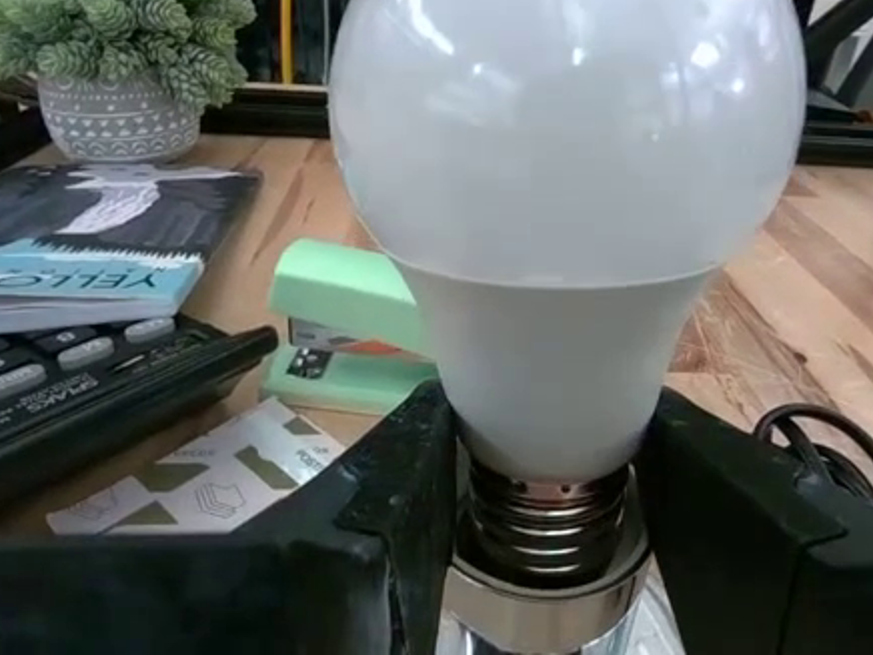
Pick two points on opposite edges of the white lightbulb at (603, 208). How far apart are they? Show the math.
True size ≈ 4.7 cm
Endpoints: (357, 208), (771, 208)
Size in the image = 771 − 357 = 414 px
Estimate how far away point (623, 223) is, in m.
0.07
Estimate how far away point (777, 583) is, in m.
0.06
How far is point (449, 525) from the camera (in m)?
0.09
